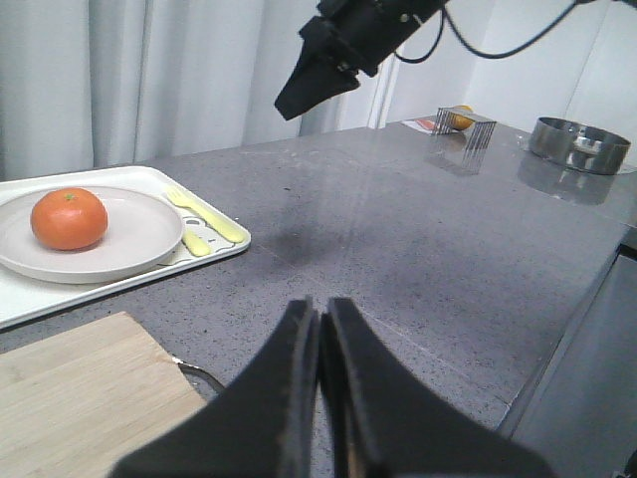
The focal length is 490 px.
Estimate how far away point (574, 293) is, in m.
0.66
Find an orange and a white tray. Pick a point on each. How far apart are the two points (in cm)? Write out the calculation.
Orange: at (69, 218), depth ≈ 49.4 cm
White tray: at (120, 284), depth ≈ 47.5 cm
Offset in the image plane ≈ 8.7 cm
Depth offset = 49.4 - 47.5 = 1.9 cm
Straight-line distance = √(offset in the image plane² + depth offset²) = √(8.7² + 1.9²) = 8.9 cm
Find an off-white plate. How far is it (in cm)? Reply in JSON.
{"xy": [150, 240], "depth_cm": 57.7}
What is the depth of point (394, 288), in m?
0.59
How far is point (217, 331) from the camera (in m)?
0.46
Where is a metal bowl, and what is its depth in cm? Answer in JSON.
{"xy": [579, 144], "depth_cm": 125.8}
